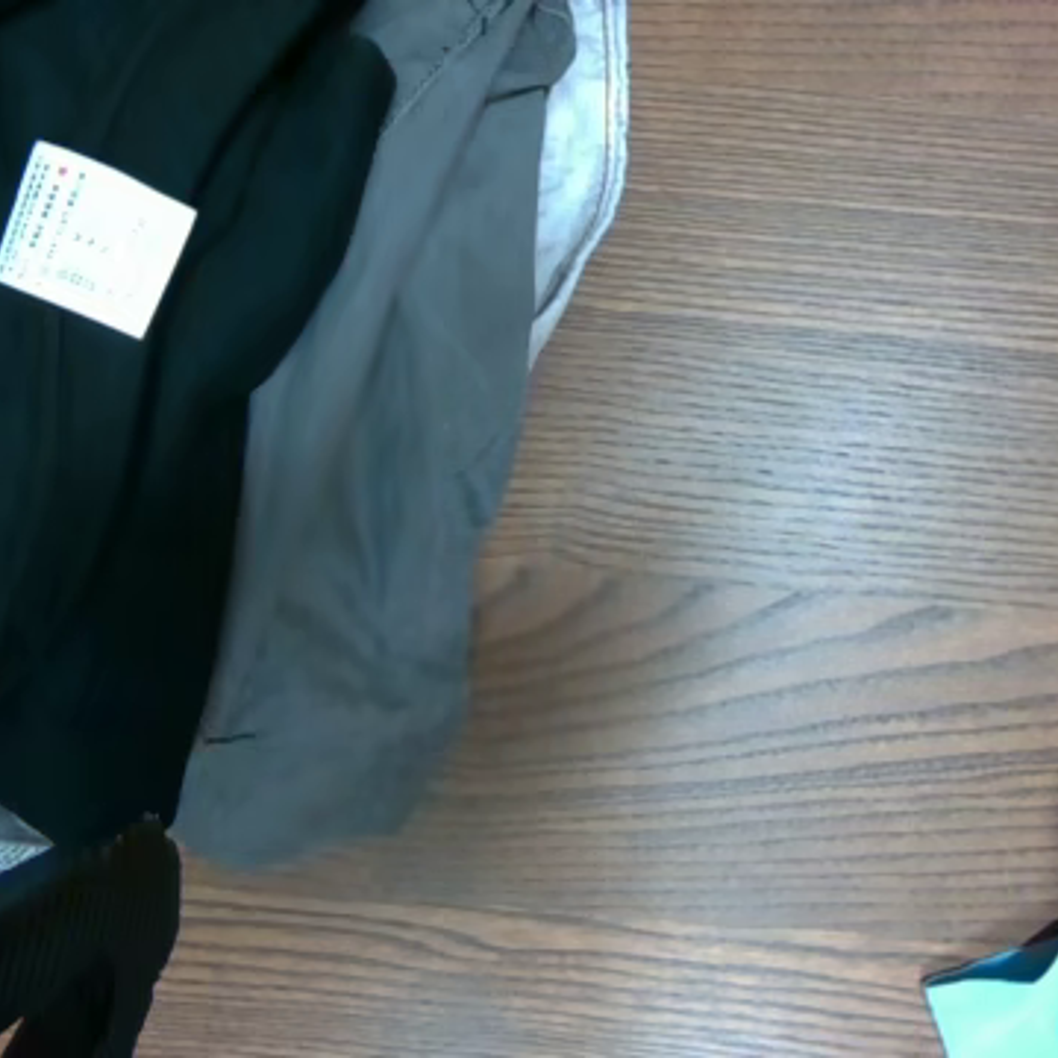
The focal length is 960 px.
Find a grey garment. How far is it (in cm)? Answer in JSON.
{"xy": [386, 409], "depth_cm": 23.9}
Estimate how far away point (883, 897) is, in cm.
33.5
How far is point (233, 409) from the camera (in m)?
0.205
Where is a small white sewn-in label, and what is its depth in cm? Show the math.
Position in the image: (92, 245)
Opposite edges: (15, 209), (171, 271)
Apparent size = sqrt((171 - 15)^2 + (271 - 209)^2) = 168 px
True size: about 3.2 cm
Depth = focal length * true size / apparent size = 960 * 3.2 / 168 = 18.3 cm
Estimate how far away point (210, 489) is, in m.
0.203
